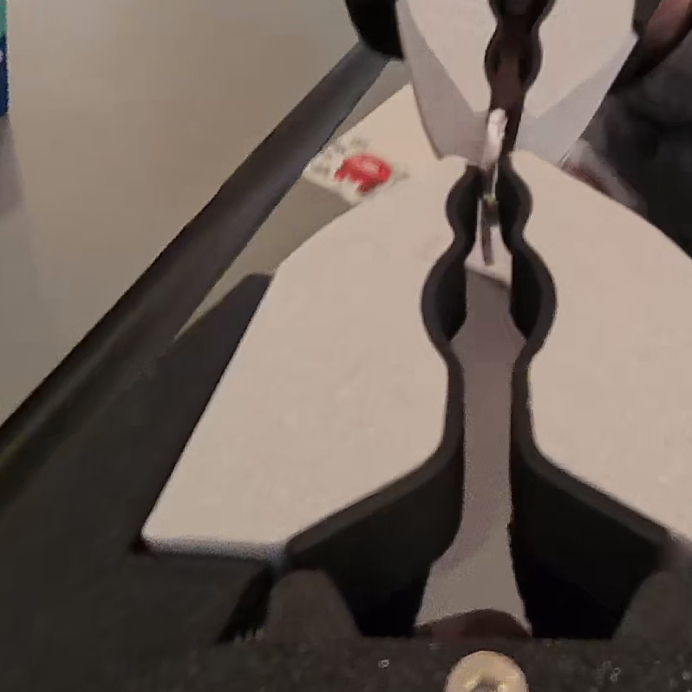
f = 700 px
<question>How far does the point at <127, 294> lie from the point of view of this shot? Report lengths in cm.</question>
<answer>26.3cm</answer>
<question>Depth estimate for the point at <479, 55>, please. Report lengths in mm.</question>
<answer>156mm</answer>
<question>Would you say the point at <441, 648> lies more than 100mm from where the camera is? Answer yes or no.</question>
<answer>no</answer>
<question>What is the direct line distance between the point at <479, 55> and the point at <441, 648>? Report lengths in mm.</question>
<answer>138mm</answer>
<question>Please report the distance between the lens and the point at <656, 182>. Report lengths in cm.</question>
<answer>32.3cm</answer>
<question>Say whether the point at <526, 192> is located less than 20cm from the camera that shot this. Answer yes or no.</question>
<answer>yes</answer>
